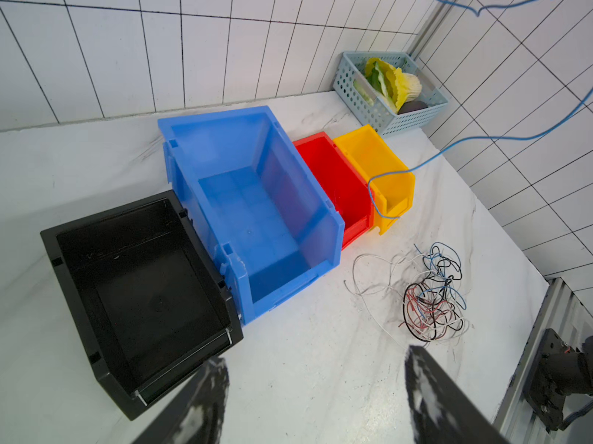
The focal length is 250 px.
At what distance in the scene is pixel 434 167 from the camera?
0.677m

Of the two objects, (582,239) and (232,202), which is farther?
(582,239)

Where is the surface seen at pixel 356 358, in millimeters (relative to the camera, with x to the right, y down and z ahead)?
(88, 187, 364)

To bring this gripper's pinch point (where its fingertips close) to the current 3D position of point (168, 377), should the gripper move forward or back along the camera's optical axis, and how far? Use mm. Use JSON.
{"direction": "forward", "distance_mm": 152}

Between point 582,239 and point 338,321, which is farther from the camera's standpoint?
point 582,239

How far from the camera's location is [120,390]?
0.699ft

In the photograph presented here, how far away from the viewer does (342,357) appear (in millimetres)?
357

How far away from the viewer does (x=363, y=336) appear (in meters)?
0.383

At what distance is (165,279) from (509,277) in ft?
2.377

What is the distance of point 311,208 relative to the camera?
344 mm

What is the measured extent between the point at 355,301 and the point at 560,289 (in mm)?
620

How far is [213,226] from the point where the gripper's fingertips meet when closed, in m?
0.191

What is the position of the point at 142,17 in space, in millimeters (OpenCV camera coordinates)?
(-195, -243, 324)

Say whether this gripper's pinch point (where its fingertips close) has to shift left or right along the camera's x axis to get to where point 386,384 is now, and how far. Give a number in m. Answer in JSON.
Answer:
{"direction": "right", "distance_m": 0.129}

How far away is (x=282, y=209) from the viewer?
0.402m

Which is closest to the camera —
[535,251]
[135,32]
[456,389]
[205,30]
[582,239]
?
[456,389]

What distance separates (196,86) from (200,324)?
1.208 ft

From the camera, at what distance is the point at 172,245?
1.112 feet

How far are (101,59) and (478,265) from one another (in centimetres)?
76.2

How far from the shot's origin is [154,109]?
0.423m

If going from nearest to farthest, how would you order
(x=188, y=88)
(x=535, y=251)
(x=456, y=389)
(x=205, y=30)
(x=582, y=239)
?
(x=456, y=389) → (x=205, y=30) → (x=188, y=88) → (x=582, y=239) → (x=535, y=251)

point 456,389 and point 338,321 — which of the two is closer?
point 456,389

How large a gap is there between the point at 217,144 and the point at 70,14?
0.632ft

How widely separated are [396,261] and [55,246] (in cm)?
47.9

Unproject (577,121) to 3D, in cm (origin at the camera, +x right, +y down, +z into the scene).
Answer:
(61.8, -20.8, 53.6)

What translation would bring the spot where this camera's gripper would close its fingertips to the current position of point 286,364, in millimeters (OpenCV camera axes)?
(-15, 124, 232)

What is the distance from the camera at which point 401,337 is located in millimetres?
406
